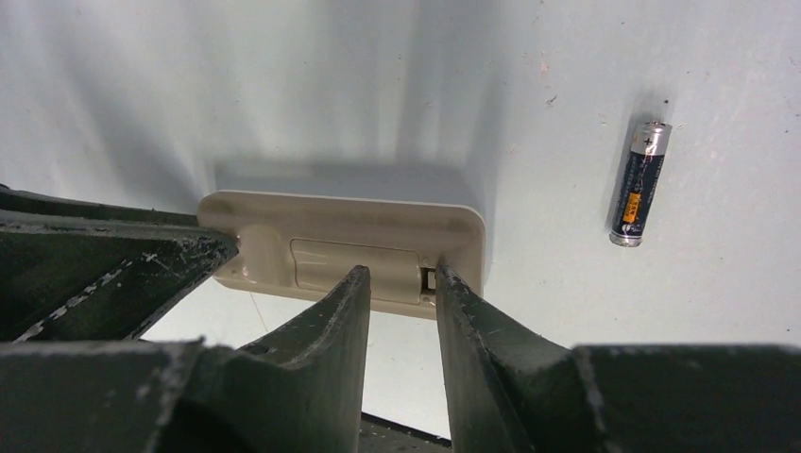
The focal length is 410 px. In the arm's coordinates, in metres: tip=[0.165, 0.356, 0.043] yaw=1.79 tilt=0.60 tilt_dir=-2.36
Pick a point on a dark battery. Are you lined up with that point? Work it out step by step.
Dark battery: pixel (652, 134)
Where the gripper would land if lowered vertically: (407, 268)
Error right in the picture ≈ 0.076 m
Error up in the picture ≈ 0.051 m
Picture right, in the arm's axes = (cos(yaw), sin(yaw)) = (cos(1.79), sin(1.79)) = (-0.217, 0.976)
Picture up, in the arm's axes = (-sin(yaw), cos(yaw)) = (-0.976, -0.217)
Move = error right * picture right + error up * picture up = 0.076 * (-0.217, 0.976) + 0.051 * (-0.976, -0.217) = (-0.066, 0.063) m
Goal = tip + move = (0.165, 0.356) + (-0.066, 0.063) = (0.099, 0.419) m
Distance to move = sqrt((-0.066)^2 + 0.063^2) = 0.091 m
Lined up (within 0.02 m)? 0.091 >= 0.02, so no
